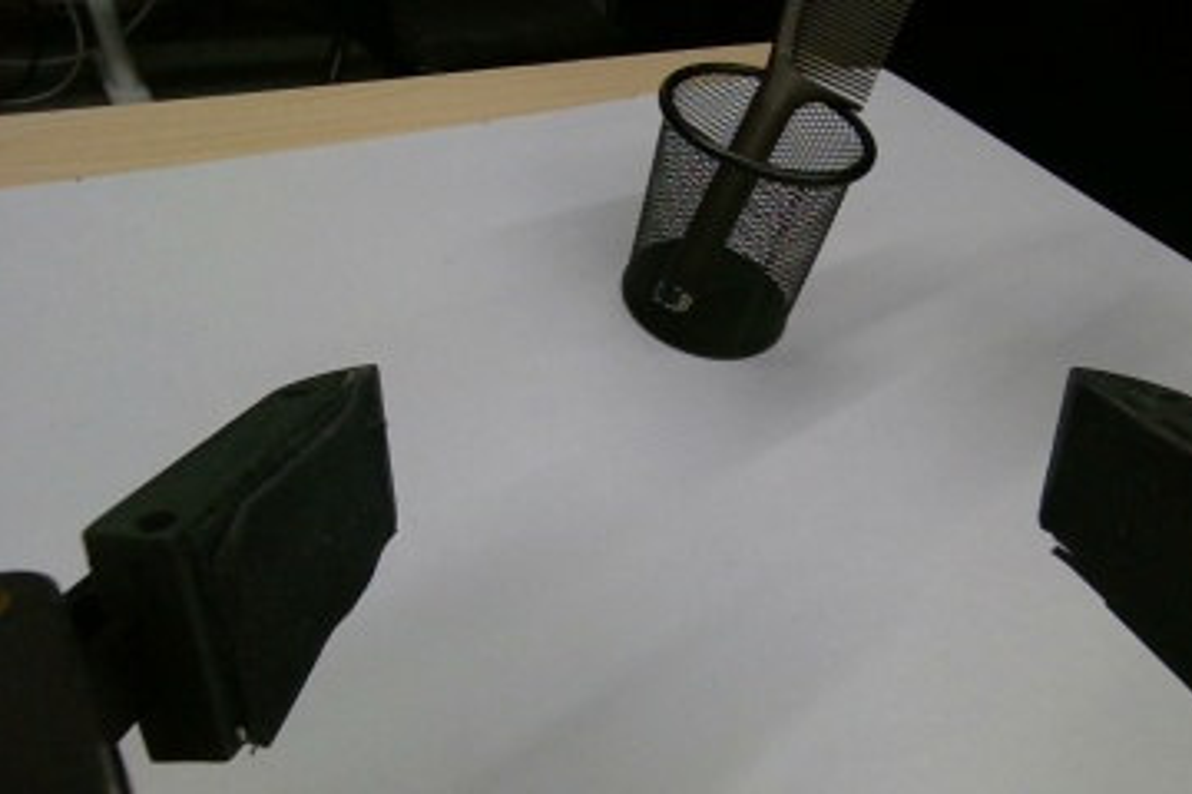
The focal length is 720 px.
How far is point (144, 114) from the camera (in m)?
0.386
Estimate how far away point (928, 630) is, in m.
0.259
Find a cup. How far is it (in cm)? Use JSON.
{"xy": [733, 213], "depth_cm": 27.6}
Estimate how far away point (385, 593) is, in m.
0.222
